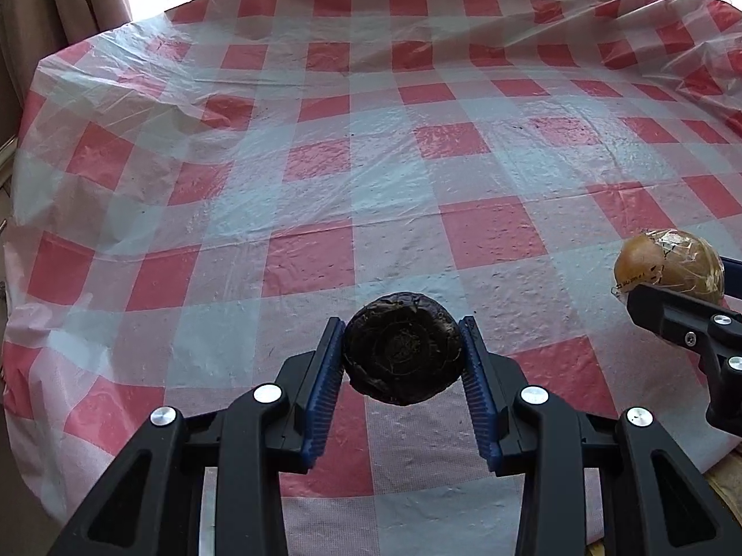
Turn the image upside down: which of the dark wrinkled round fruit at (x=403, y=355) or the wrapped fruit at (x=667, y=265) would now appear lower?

the wrapped fruit

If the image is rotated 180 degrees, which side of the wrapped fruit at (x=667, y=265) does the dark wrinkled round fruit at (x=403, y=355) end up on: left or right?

right

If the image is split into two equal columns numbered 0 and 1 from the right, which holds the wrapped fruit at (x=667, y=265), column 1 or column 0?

column 0

